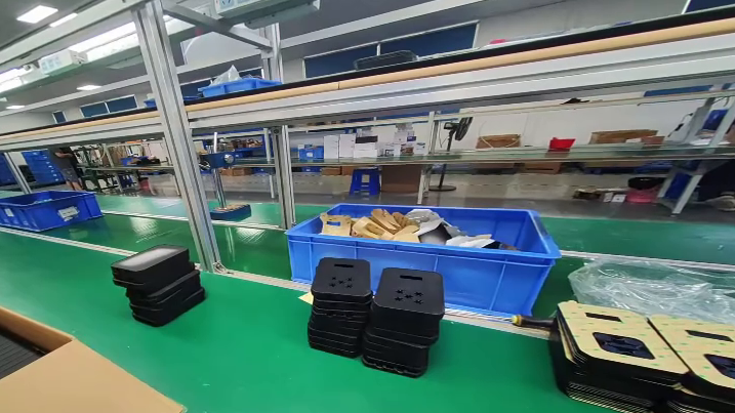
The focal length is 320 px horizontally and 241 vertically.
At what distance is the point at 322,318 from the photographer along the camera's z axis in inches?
18.48

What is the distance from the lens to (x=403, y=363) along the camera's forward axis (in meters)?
0.452

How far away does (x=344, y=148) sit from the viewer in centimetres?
447.5

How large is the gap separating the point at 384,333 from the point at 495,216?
0.597 metres

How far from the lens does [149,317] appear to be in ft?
1.614

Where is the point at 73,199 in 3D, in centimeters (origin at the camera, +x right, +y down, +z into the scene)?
(-146.5, -8.5, 132.1)

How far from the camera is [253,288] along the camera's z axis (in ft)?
2.215

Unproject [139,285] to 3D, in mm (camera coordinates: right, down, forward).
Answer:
(-402, 183, 474)

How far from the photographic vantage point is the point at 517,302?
64.1cm

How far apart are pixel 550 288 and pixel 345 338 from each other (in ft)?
2.166

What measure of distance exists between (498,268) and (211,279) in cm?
60.2

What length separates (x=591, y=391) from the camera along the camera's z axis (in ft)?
1.499

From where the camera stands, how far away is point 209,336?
19.19 inches

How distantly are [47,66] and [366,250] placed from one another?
1237 millimetres

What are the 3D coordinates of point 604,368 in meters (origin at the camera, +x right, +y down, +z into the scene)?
(0.270, 0.257, 0.441)

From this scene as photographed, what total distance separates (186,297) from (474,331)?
53.8cm

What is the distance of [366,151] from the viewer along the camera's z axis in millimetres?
4198
